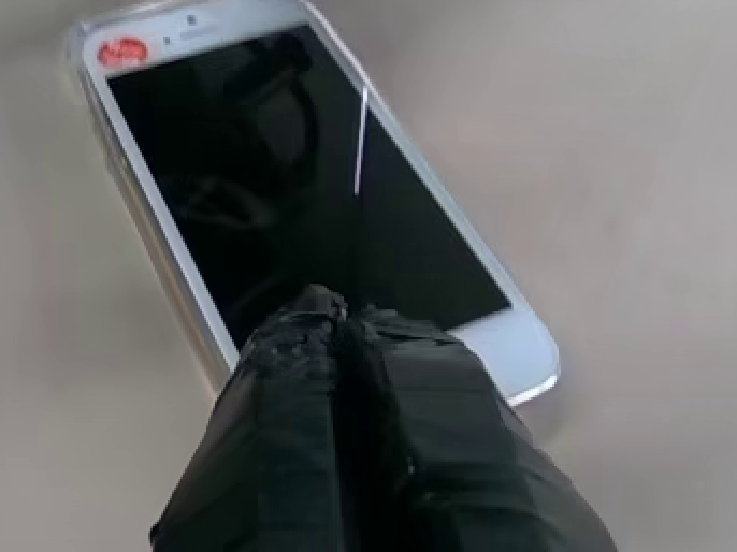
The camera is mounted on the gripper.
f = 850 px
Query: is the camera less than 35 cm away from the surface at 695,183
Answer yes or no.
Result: yes
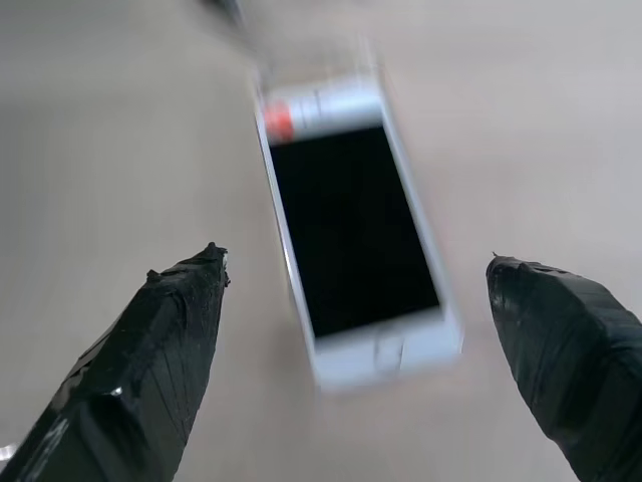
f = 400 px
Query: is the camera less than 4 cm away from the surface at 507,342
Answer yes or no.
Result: no
